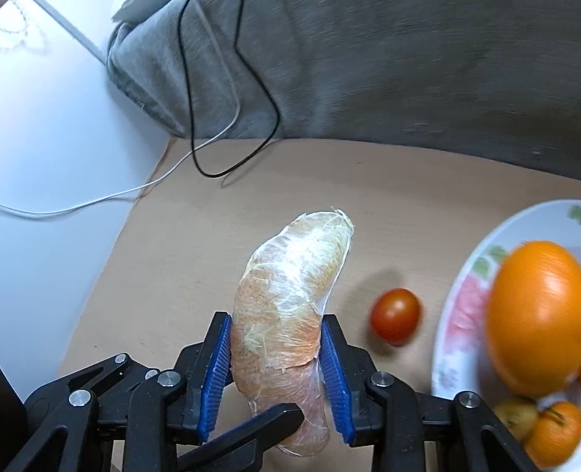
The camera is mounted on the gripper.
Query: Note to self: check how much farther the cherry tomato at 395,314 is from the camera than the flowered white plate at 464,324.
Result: Approx. 0.8 inches.
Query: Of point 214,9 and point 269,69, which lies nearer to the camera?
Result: Point 214,9.
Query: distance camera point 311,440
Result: Approx. 4.1 inches.
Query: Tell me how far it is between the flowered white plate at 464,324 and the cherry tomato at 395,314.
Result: Approx. 1.6 inches.
